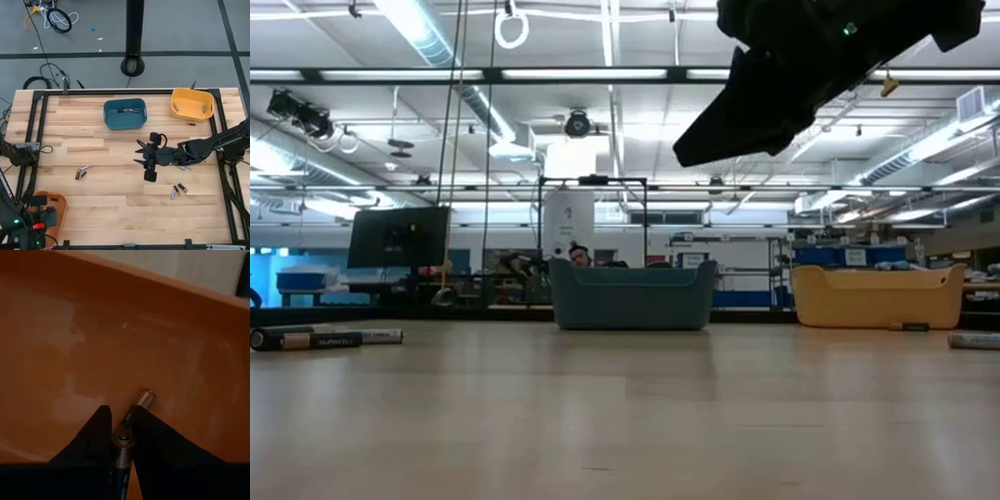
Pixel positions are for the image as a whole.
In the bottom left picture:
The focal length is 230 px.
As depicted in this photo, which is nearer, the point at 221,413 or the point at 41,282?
the point at 41,282

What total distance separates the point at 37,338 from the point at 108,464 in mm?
104

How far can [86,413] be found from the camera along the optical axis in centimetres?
15.1

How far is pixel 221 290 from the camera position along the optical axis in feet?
0.48

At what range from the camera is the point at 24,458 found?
0.15 meters

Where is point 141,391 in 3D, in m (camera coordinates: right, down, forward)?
(0.011, 0.011, 0.151)

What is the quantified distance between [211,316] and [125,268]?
5.9 centimetres

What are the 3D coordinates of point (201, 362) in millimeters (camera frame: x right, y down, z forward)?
(49, -8, 153)

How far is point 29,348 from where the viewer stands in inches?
5.43

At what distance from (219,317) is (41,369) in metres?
0.11

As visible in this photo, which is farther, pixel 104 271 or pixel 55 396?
pixel 55 396

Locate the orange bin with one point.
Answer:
(49, 333)

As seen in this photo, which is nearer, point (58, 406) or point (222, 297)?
point (222, 297)

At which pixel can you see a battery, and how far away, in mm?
(119,452), 89 mm

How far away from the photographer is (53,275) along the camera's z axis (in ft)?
0.40

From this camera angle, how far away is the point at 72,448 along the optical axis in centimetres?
6.3

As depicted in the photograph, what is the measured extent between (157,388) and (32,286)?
0.10m

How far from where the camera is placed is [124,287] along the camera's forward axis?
111mm

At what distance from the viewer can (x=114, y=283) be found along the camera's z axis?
0.11 metres
